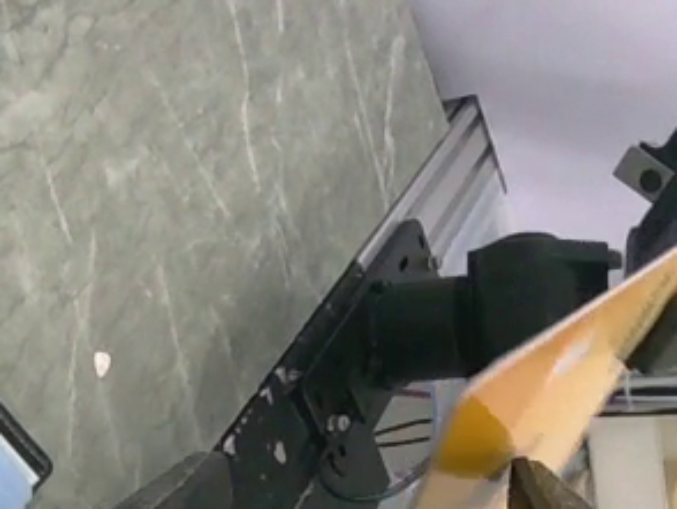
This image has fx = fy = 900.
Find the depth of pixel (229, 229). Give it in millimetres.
466 mm, roughly.

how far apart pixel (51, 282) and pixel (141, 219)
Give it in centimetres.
It comes to 6.1 cm.

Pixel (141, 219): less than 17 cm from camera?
no

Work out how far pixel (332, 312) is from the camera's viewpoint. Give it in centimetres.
It's roughly 53.6 cm from the lens.

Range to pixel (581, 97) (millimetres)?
It's 753 mm away.

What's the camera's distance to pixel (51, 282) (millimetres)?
Pixel (51, 282) sits about 363 mm away.

